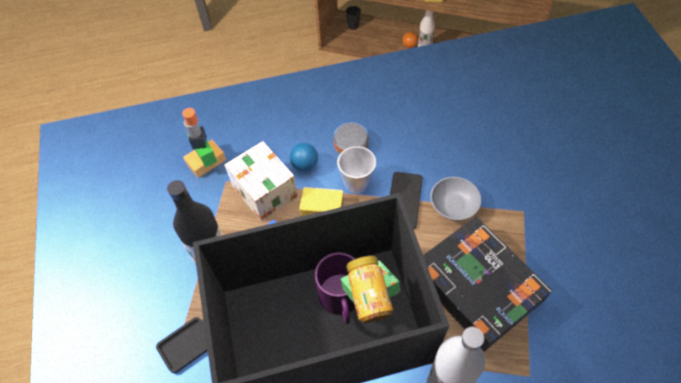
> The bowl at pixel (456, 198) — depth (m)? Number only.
1.26
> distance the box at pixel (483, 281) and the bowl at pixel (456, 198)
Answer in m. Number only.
0.23
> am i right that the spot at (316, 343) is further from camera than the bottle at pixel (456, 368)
Yes
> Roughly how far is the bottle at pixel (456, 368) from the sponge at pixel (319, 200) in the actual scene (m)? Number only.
0.50
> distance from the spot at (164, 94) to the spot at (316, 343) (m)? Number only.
1.55
